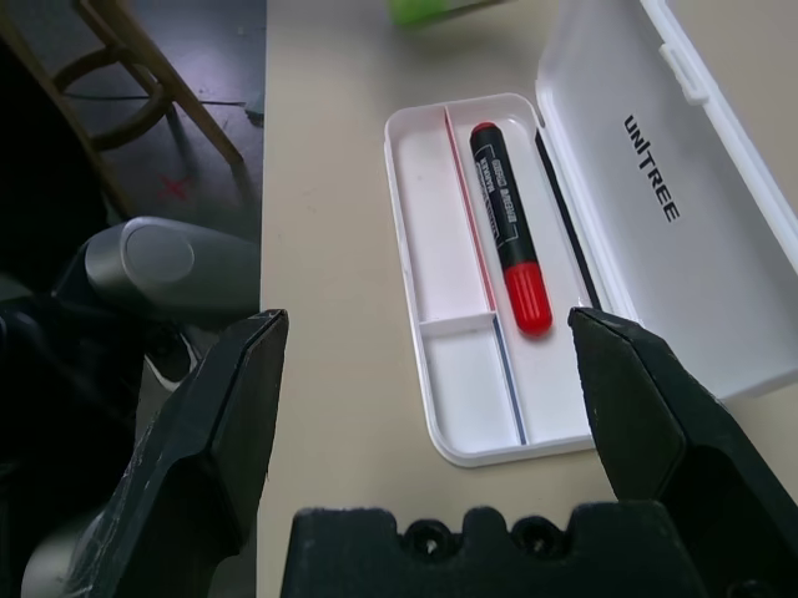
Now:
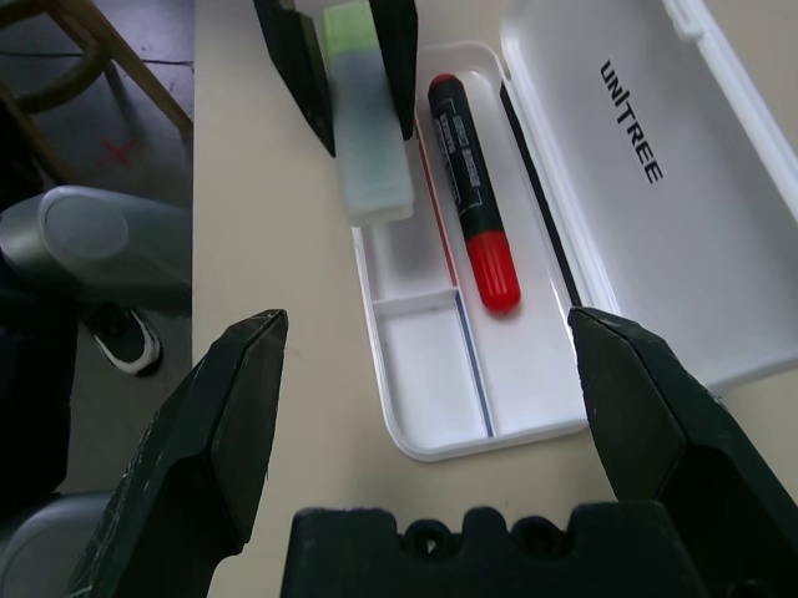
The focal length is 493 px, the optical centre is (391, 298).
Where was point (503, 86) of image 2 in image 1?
[537, 133]
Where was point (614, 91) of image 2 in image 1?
[636, 141]
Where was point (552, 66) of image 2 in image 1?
[583, 117]
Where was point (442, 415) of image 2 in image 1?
[480, 425]
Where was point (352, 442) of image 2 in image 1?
[398, 447]
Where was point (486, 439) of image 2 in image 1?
[520, 446]
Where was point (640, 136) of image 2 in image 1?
[659, 180]
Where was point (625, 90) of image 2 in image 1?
[646, 140]
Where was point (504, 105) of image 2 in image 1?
[539, 150]
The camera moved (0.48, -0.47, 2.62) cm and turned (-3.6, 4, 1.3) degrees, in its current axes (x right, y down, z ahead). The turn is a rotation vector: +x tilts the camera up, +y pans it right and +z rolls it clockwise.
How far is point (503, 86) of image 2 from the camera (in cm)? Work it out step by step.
Same point in image 1: (537, 133)
Lens distortion: small
Without the rotation = (537, 133) rotated by (3.6, -4, -1.3) degrees = (499, 98)
Disparity in y = 98 - 86 = 12 px
Pixels from centre = 98 - 298 = -200 px
Depth = (focal length * move down - pixels from centre * move ahead) / disparity = (493 * (-0.47) - (-200) * 2.62) / 12 = (-231.71 - (-524)) / 12 = 292.29 / 12 = 24.4 cm
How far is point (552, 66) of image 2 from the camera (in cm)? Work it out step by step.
Same point in image 1: (583, 117)
Lens distortion: small
Without the rotation = (583, 117) rotated by (3.6, -4, -1.3) degrees = (544, 82)
Disparity in y = 82 - 66 = 16 px
Pixels from centre = 82 - 298 = -216 px
Depth = (focal length * move down - pixels from centre * move ahead) / disparity = (493 * (-0.47) - (-216) * 2.62) / 16 = (-231.71 - (-565.92)) / 16 = 334.21 / 16 = 20.9 cm
